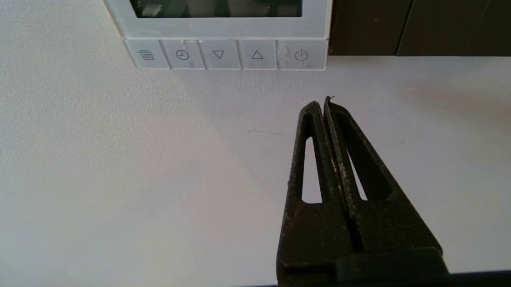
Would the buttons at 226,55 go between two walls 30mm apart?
Yes.

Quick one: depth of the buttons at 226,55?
About 12.3cm from the camera.

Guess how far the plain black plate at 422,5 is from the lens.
Around 11.0cm.

